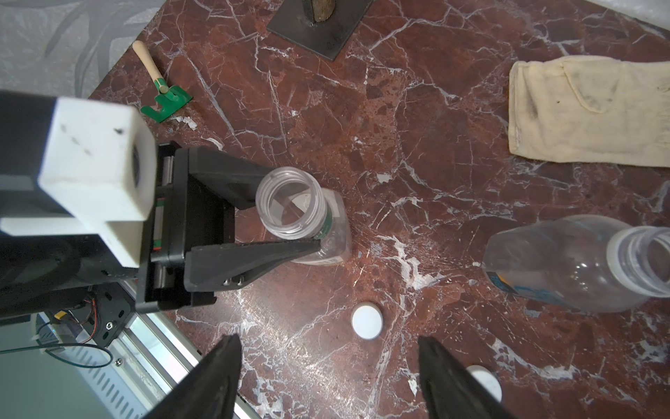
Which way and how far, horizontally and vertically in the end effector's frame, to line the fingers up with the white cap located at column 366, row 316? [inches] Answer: right: 1.9 inches, down: 6.1 inches
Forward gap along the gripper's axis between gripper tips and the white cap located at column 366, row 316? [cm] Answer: 14.9 centimeters
